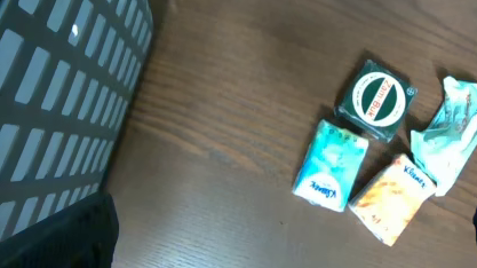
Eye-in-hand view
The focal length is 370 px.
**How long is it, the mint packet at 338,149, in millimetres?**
About 75 mm

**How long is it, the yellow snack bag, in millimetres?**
About 75 mm

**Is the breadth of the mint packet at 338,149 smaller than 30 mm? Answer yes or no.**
No

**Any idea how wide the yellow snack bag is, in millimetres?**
About 50 mm

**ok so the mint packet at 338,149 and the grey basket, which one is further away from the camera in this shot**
The mint packet

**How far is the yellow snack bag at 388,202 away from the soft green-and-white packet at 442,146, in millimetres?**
About 76 mm

